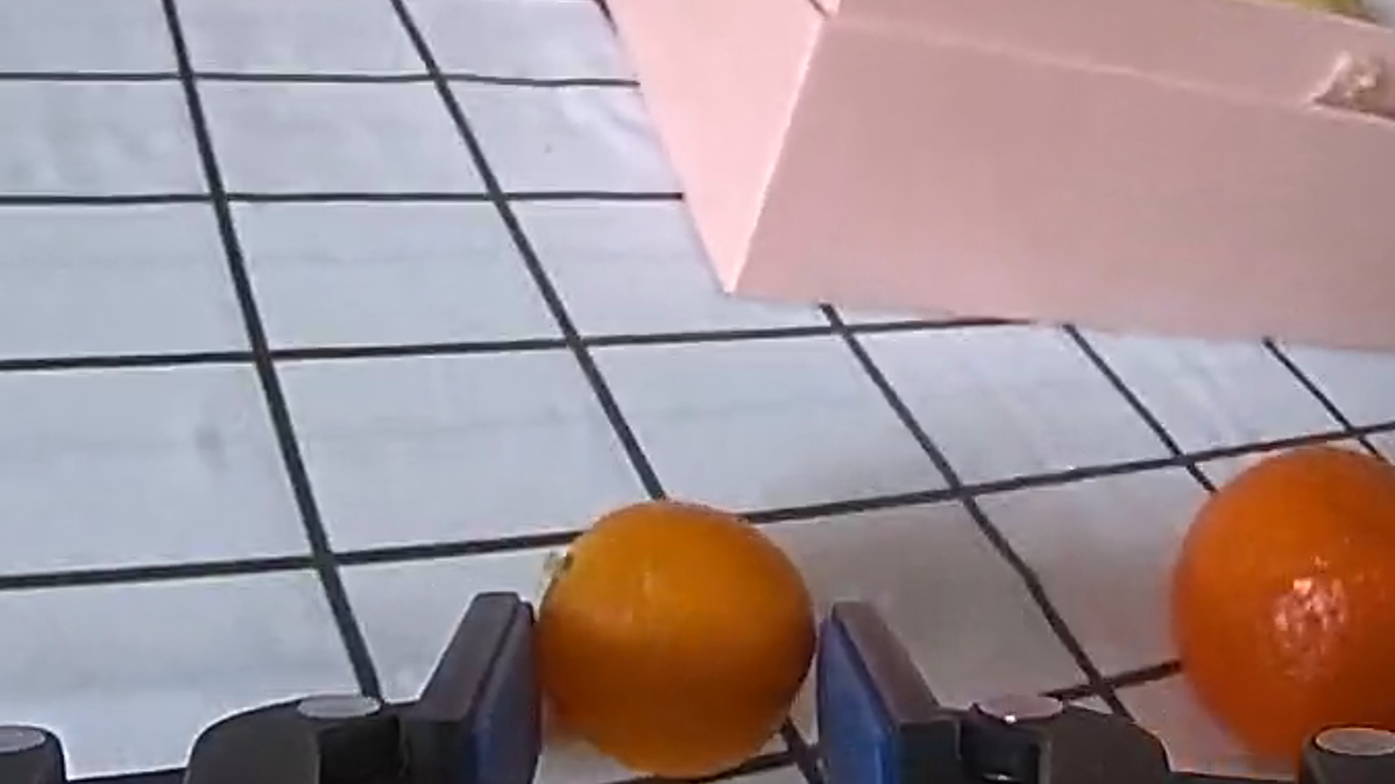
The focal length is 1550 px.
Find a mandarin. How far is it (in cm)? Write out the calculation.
Position in the image: (670, 615)
Endpoints: (613, 758), (733, 517)
Size in pixels = √((733 − 613)² + (758 − 517)²) = 269 px
Real size ≈ 2.6 cm
Depth = focal length × real size / size in pixels = 1550 × 2.6 / 269 = 15.0 cm
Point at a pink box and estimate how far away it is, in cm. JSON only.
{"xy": [900, 121], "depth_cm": 23.6}
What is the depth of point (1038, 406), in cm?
24.9
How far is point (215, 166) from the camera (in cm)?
24.6
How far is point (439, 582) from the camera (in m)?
0.18
